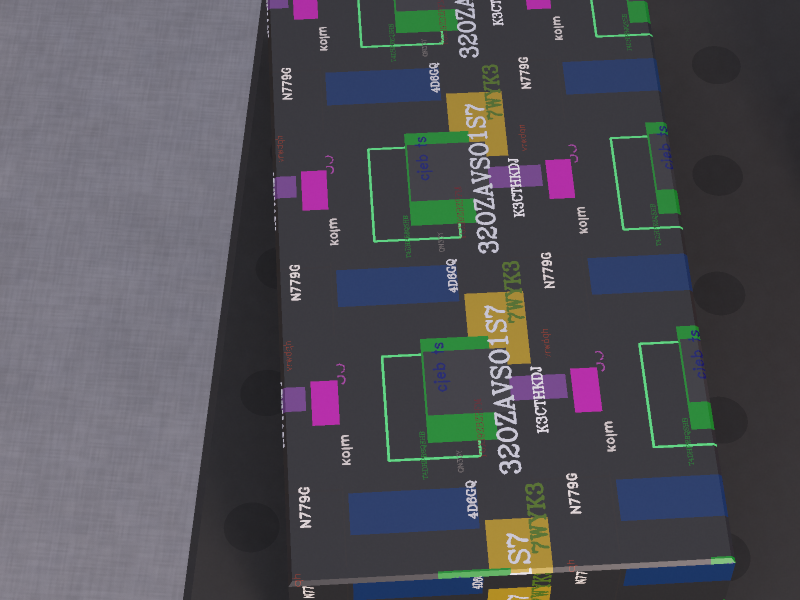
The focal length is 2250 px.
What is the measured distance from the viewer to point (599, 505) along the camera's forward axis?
0.451 m

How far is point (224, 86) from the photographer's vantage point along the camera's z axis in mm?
1557

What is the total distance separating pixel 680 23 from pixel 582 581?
180 millimetres

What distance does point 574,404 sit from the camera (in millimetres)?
464

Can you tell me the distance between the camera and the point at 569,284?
0.480 m

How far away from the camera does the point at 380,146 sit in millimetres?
500

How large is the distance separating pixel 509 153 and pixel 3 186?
3.453 ft

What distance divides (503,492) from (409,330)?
0.043 meters

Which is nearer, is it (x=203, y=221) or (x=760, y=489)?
(x=760, y=489)

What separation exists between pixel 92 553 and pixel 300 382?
36.21 inches

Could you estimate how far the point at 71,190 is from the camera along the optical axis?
4.948 feet

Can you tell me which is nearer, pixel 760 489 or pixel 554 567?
pixel 554 567

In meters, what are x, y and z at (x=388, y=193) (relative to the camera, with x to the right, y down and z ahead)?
(-0.003, -0.023, 0.493)

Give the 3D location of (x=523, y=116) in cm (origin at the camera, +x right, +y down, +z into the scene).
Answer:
(2.8, -4.1, 50.4)

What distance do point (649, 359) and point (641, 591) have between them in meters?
0.049

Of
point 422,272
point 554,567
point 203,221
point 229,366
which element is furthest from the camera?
point 203,221

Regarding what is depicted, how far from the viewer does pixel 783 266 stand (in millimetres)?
531

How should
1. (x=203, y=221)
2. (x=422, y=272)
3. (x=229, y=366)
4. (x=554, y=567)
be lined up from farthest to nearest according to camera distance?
1. (x=203, y=221)
2. (x=229, y=366)
3. (x=422, y=272)
4. (x=554, y=567)

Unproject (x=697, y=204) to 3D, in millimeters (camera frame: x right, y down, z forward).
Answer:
(71, -23, 541)

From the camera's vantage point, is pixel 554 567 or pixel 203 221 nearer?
pixel 554 567

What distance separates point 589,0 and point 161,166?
1.017 meters

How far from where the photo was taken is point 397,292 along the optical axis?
479mm

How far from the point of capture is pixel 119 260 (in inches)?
58.17
